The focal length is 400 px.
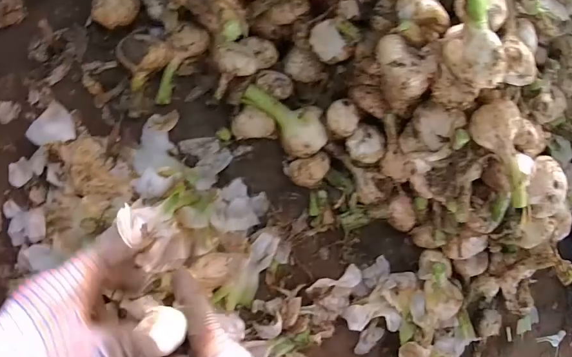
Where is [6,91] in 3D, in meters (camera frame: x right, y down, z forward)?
(-0.309, -0.116, 0.366)

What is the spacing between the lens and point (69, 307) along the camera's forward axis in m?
0.21

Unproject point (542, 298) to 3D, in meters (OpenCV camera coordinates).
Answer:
(0.542, 0.203, 0.661)

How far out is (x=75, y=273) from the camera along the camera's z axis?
9.07 inches

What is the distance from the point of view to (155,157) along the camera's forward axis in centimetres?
41.8

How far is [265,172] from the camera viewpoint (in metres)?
0.48

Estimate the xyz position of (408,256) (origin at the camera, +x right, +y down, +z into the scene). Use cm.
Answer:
(18.0, 10.4, 54.6)

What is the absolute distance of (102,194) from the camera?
38.8 centimetres

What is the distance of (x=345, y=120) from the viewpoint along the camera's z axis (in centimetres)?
42.8

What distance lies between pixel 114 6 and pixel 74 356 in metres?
0.34

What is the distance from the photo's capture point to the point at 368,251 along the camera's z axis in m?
0.53

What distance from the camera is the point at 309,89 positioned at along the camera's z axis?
18.51 inches

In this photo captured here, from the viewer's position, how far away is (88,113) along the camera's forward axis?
40.3cm
